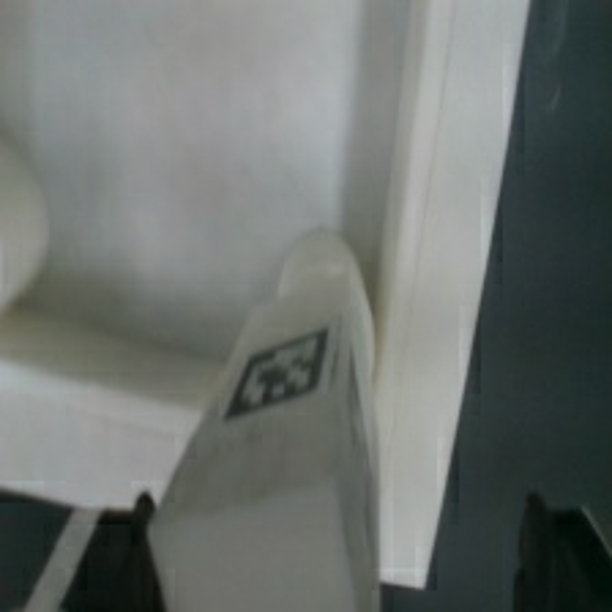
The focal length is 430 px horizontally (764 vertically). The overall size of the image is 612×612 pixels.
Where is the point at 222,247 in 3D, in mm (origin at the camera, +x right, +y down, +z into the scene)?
(-32, -11, 156)

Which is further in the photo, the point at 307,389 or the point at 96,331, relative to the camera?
the point at 96,331

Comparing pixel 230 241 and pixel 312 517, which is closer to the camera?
pixel 312 517

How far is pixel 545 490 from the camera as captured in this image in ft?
0.589

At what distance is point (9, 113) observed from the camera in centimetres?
14.7

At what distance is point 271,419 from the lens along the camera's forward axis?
0.281 ft

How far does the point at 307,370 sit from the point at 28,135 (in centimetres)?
11.7

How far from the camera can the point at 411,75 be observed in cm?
13.6

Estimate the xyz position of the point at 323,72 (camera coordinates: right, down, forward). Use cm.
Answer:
(0.5, -4.4, 14.7)

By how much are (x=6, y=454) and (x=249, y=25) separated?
4.40 inches

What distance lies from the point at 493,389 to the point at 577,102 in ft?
0.215

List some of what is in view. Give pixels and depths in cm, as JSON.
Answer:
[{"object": "white rimmed panel", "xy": [165, 247], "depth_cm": 15.6}]

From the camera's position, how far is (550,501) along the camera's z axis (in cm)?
18.1

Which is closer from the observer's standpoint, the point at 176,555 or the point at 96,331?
the point at 176,555

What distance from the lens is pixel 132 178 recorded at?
0.497 feet

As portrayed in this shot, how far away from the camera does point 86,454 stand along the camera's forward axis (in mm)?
141

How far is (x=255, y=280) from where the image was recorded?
0.159m

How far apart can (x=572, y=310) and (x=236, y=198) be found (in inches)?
5.08
